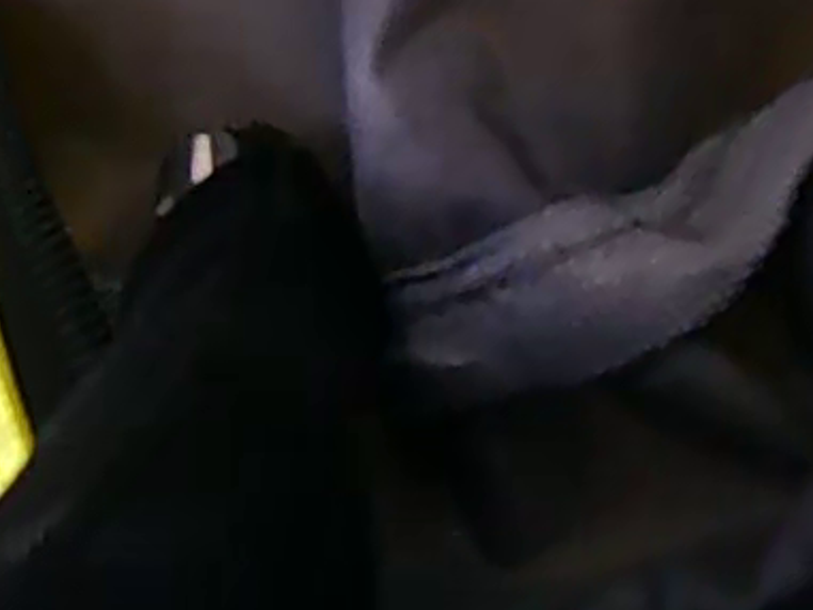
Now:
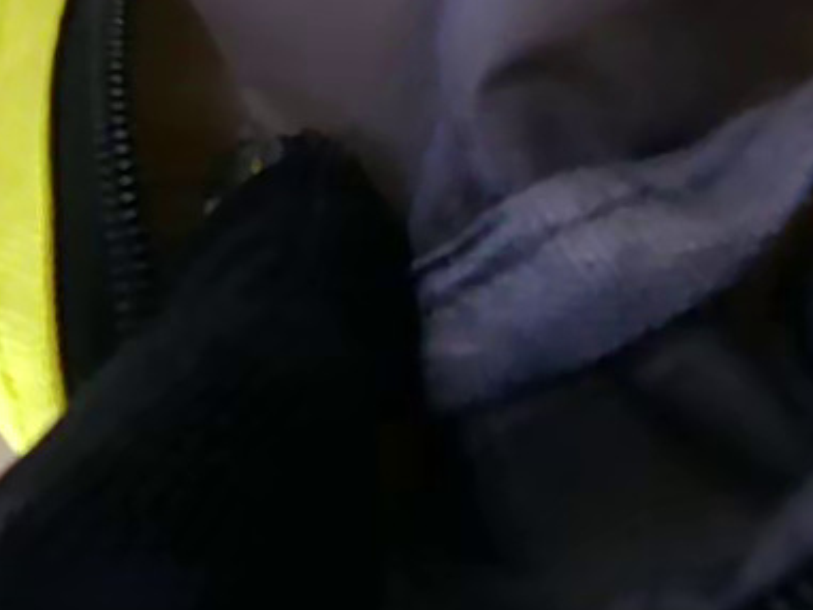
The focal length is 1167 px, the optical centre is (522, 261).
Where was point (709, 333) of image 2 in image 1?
moved
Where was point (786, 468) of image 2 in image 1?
on the gripper
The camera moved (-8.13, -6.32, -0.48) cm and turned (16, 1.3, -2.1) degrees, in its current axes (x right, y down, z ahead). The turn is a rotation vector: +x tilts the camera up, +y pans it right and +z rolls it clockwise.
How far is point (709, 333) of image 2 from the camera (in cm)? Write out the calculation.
In image 1: it moved, so can't triangulate
Depth: about 9.4 cm
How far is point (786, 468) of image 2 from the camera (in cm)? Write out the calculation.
In image 1: it moves with the camera, so can't triangulate
Depth: about 8.9 cm
